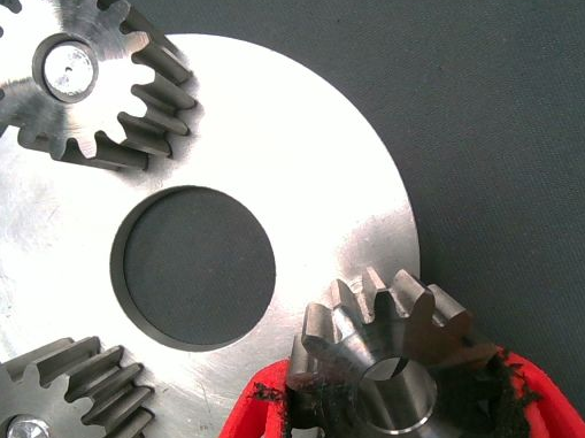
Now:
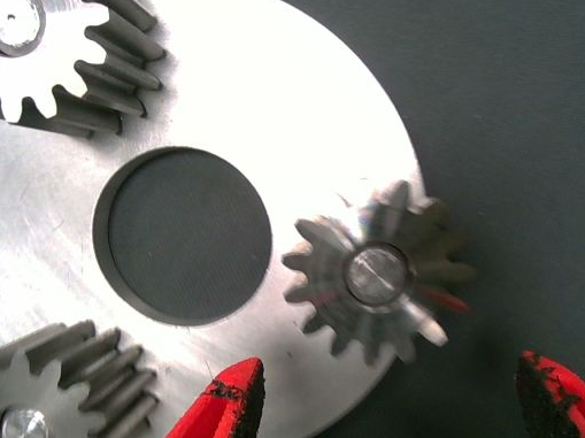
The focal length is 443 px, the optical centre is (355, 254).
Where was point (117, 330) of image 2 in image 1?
[121, 348]
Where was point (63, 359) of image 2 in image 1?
[71, 373]
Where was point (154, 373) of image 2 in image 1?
[152, 390]
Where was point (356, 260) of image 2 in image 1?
moved
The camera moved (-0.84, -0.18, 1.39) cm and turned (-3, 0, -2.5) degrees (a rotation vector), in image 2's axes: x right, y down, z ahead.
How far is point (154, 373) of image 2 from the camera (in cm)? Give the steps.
Same point in image 1: (152, 390)
Lens distortion: small
With the camera's turn undone = (152, 390) rotated by (3, 0, 2.5) degrees = (150, 356)
Parallax in y = 356 - 373 = -17 px
Pixels from centre = 356 - 254 = 102 px
Depth = (focal length * move down - pixels from centre * move ahead) / parallax = (443 * (-0.18) - 102 * 1.39) / (-17) = (-79.74 - 141.78) / (-17) = -221.52 / (-17) = 13.0 cm
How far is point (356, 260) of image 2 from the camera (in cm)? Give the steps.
Same point in image 1: it moved, so can't triangulate
Depth ≈ 9.5 cm
